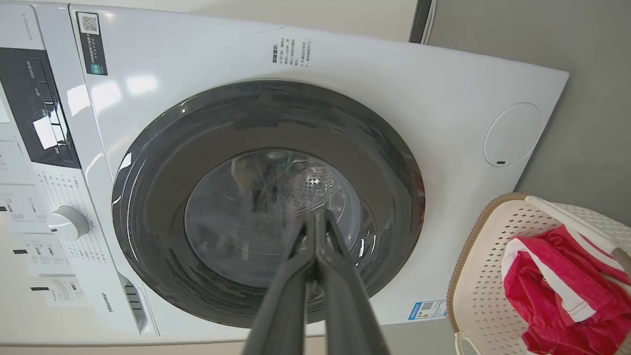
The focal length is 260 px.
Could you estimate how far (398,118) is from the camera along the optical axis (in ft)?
1.19

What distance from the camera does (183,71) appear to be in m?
0.31

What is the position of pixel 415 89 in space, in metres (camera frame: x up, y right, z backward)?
(0.117, 0.133, -0.346)

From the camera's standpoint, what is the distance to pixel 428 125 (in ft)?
1.22

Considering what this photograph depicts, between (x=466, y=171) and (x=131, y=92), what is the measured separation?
19.50 inches

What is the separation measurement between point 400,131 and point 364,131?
0.238 ft

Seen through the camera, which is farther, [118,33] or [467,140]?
[467,140]

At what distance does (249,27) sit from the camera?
293mm

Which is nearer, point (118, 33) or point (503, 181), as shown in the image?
point (118, 33)

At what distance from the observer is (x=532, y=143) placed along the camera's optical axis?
1.356 ft

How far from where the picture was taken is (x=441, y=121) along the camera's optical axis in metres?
0.37

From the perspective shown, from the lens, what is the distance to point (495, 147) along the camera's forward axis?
16.07 inches

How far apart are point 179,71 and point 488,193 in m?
0.51

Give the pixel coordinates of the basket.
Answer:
[484,280]

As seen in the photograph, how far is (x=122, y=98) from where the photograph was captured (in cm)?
31.7

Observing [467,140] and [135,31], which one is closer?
[135,31]

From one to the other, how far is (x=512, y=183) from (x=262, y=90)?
1.461ft

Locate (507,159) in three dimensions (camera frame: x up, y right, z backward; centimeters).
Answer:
(2.9, 31.4, -42.4)
